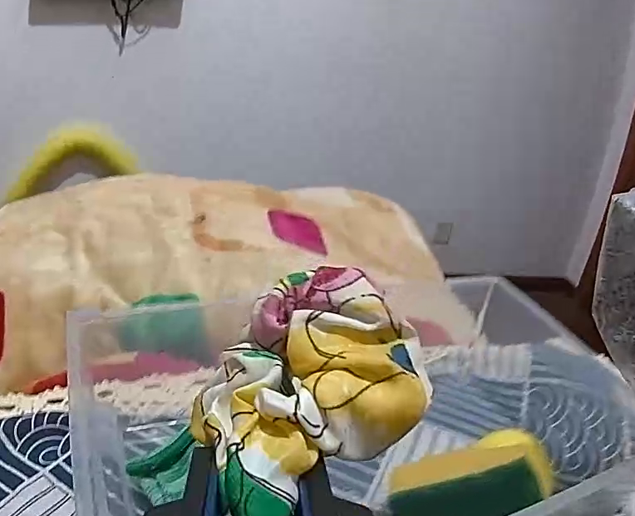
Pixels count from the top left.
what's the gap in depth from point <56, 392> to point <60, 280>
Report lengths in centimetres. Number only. 25.4
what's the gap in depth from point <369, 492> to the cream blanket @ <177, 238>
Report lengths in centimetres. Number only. 39.8
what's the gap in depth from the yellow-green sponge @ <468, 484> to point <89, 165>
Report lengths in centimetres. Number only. 113.6
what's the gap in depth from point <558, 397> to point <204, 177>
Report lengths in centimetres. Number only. 122.2
